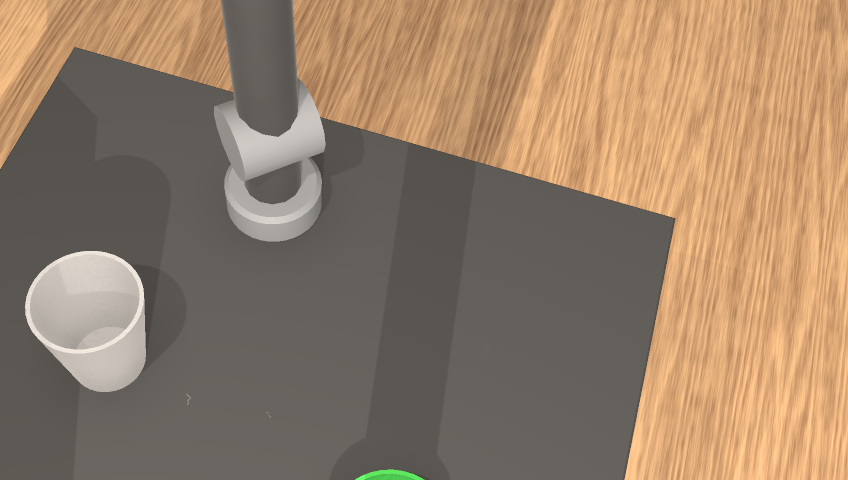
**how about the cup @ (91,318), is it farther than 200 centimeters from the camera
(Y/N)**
N

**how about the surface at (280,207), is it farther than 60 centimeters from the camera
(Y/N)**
Y

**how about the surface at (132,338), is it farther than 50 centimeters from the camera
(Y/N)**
Y

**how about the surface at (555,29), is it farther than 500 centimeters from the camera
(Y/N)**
N

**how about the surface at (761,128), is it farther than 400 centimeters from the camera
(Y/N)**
N

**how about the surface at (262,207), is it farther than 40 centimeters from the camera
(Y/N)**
Y

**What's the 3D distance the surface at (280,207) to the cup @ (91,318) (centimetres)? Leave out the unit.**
16.5

